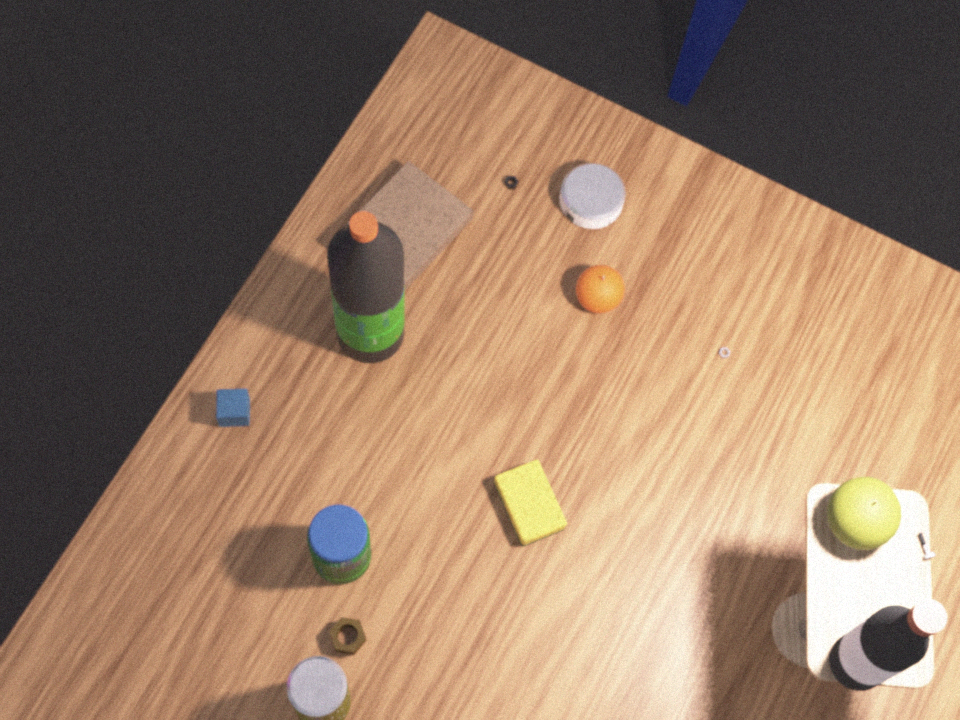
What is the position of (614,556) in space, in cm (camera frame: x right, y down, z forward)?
(16.5, 24.1, 183.8)

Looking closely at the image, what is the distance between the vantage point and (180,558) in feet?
5.952

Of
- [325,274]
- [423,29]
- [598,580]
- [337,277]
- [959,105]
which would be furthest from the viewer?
[959,105]

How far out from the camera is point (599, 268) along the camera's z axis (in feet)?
6.299

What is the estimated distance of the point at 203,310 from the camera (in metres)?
2.956

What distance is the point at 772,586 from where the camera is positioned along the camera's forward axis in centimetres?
183.3

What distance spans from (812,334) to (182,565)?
855mm

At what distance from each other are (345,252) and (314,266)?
29.3 cm

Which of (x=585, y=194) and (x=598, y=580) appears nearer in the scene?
(x=598, y=580)

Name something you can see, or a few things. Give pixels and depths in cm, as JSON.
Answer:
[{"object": "cube", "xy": [233, 407], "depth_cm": 184.7}, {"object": "can", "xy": [319, 690], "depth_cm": 164.4}]

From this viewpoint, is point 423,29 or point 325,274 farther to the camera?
point 423,29

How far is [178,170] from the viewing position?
3.066 metres

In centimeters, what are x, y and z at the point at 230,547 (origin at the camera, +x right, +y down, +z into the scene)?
(-30.3, 22.8, 182.2)

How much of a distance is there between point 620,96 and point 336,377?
1.474 m

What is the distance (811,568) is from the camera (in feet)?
5.178

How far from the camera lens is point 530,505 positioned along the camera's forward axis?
182.8cm

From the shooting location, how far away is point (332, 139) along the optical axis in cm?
310.7

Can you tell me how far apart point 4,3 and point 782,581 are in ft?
7.200
